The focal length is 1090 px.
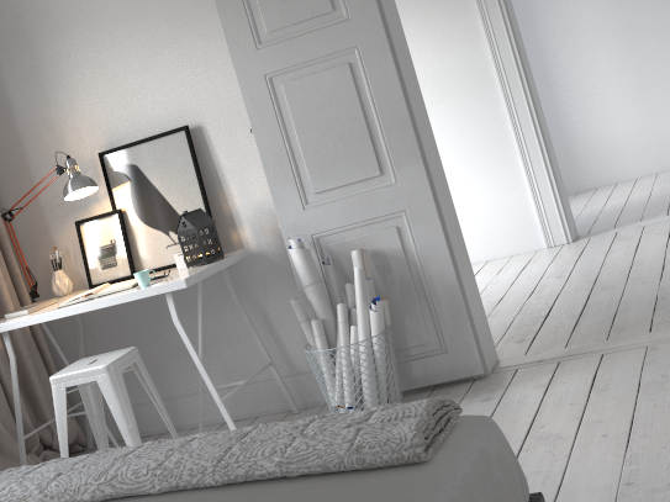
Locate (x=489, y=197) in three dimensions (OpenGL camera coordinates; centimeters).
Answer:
(105, 37, -769)

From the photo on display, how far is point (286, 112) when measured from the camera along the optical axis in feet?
15.3

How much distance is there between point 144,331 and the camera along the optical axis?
525cm

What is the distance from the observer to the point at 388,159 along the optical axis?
4631 mm

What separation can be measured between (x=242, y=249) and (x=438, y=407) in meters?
2.73

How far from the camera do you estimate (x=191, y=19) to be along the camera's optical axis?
15.9 ft

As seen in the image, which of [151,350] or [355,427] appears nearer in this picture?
[355,427]

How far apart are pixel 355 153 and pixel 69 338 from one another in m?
1.81

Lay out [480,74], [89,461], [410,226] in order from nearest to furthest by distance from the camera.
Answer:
[89,461] → [410,226] → [480,74]

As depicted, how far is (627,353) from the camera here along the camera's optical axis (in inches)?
178

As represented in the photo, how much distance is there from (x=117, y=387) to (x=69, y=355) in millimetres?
1113

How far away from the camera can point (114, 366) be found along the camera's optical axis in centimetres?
442

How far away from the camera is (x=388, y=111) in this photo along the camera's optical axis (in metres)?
4.59

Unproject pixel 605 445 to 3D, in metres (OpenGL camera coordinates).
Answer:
(0.83, -0.60, -3.55)

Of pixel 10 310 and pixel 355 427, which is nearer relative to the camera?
pixel 355 427

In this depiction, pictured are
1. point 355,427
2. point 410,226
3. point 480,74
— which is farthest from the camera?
point 480,74

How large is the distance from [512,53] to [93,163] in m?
3.39

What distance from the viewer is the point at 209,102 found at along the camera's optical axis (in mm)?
4914

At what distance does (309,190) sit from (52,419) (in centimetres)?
164

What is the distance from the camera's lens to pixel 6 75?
5.22m

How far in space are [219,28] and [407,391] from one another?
5.91 ft

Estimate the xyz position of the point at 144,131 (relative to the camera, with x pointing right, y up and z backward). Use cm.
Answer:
(-89, 56, -504)

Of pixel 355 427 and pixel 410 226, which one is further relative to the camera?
pixel 410 226
